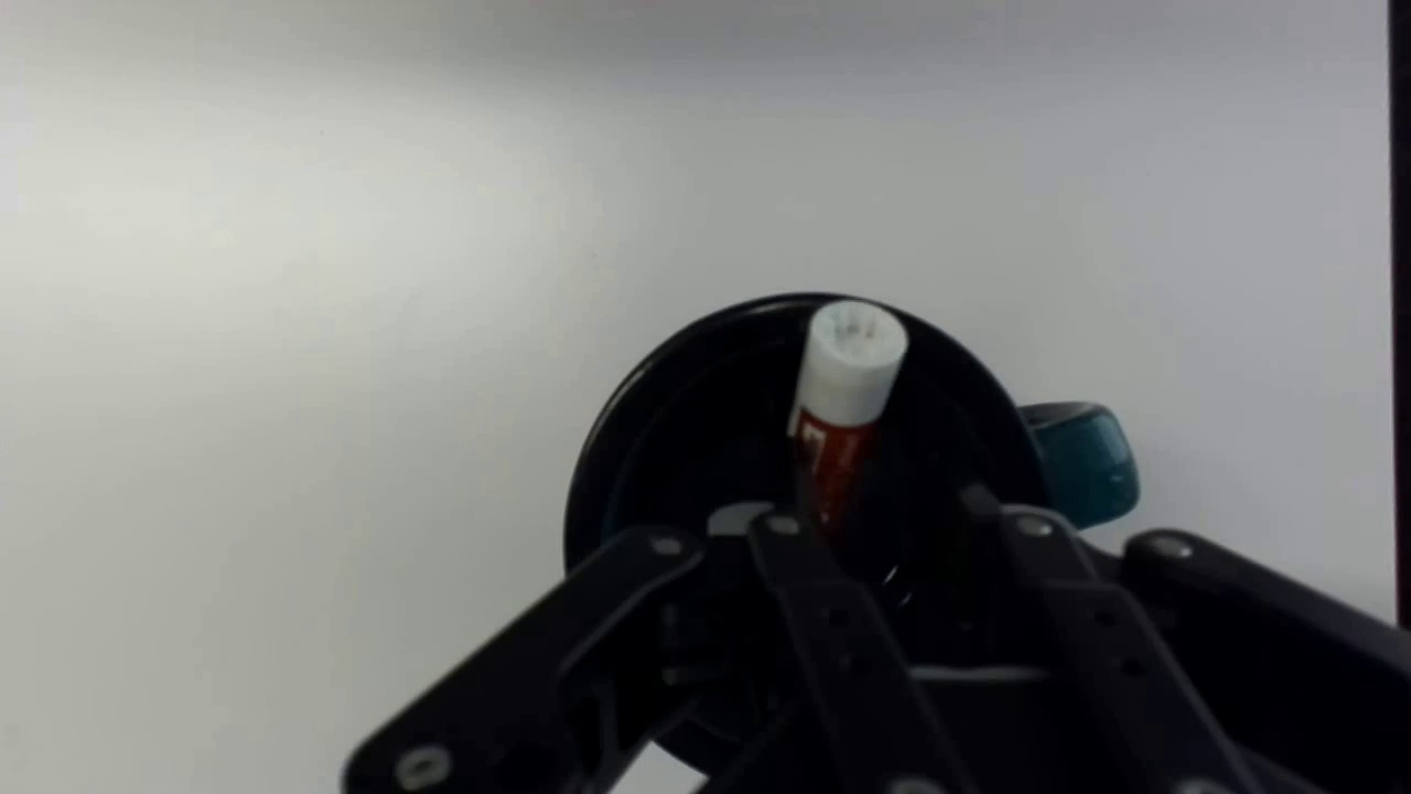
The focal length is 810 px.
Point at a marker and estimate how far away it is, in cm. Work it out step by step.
Position in the image: (843, 381)
Edge pixels: (795, 400), (875, 428)
Size in the image = √((875 − 795)² + (428 − 400)²) = 85 px
Actual size ≈ 1.6 cm
Distance from the camera = focal length × actual size / size in the image = 810 × 1.6 / 85 = 15.2 cm
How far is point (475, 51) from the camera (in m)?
0.263
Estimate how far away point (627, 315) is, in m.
0.259
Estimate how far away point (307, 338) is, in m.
0.263
